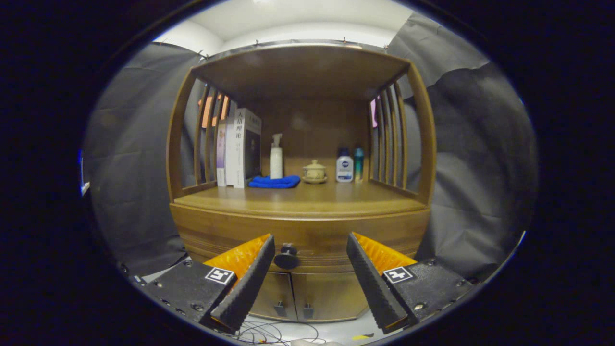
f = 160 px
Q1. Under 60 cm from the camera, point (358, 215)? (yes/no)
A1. Yes

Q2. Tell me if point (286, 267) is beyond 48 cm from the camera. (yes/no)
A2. No

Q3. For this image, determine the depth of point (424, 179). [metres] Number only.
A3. 0.259

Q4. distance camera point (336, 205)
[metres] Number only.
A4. 0.293

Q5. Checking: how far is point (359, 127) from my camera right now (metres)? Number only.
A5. 0.564

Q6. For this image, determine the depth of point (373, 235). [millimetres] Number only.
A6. 245

